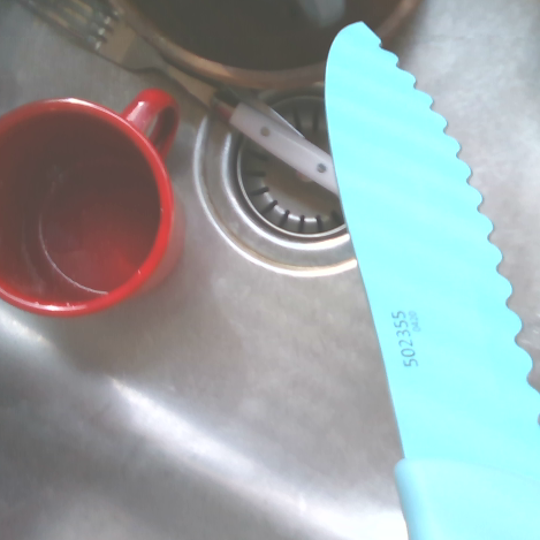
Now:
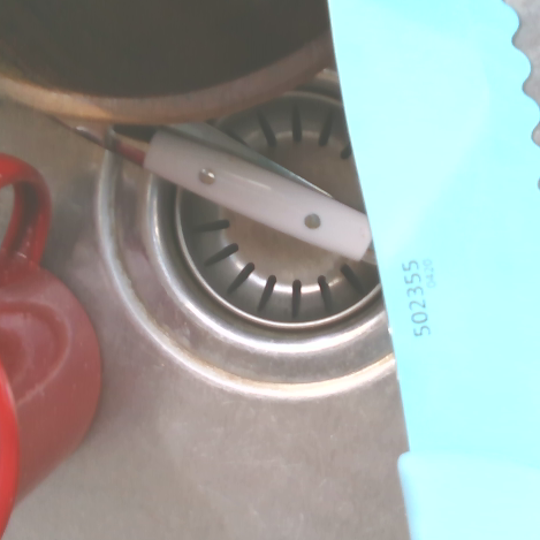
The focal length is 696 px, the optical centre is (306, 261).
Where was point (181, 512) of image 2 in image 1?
[215, 335]
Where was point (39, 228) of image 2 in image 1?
[166, 146]
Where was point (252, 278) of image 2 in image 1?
[276, 208]
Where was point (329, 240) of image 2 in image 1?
[331, 179]
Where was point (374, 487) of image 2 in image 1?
[336, 332]
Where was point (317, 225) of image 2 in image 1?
[323, 170]
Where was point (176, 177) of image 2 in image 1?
[247, 130]
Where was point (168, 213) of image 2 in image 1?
[235, 155]
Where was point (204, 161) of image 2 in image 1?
[264, 123]
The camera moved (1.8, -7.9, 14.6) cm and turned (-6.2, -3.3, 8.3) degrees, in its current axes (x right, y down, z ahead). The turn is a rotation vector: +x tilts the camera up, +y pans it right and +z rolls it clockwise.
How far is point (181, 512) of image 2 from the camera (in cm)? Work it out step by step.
Match in image 1: (215, 335)
Lens distortion: small
Without the rotation = (215, 335) rotated by (6.2, 3.3, -8.3) degrees = (262, 269)
Shift in y = 269 - 512 = -243 px
Pixels from centre = 269 - 261 = 8 px
Depth = (focal length * move down - pixels from centre * move ahead) / shift = (696 * (-7.9) - 8 * 14.6) / (-243) = (-5498.4 - 116.8) / (-243) = -5615.2 / (-243) = 23.1 cm
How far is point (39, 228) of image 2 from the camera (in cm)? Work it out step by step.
Match in image 1: (166, 146)
Lens distortion: small
Without the rotation = (166, 146) rotated by (6.2, 3.3, -8.3) degrees = (184, 88)
Shift in x = 184 - 39 = 145 px
Pixels from centre = 184 - 306 = -122 px
Depth = (focal length * move right - pixels from centre * move ahead) / shift = (696 * 1.8 - (-122) * 14.6) / 145 = (1252.8 - (-1781.2)) / 145 = 3034 / 145 = 20.9 cm
